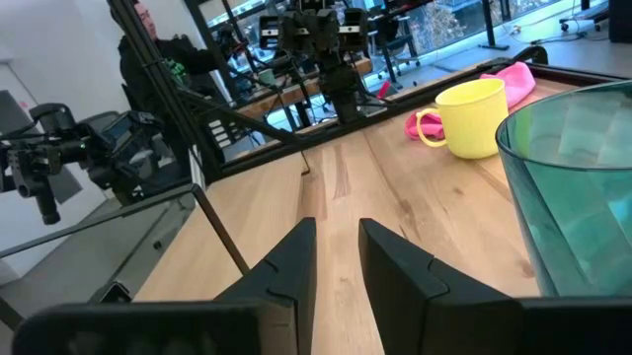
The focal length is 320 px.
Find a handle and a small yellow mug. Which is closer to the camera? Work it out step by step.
Handle: pixel (433, 143), depth ≈ 52.3 cm
Small yellow mug: pixel (472, 111), depth ≈ 42.1 cm
Comparison: 42.1 < 52.3
Answer: small yellow mug
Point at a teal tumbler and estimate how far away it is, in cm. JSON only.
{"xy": [565, 137], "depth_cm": 17.2}
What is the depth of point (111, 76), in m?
3.52
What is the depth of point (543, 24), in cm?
391.4
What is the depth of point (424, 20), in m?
4.19
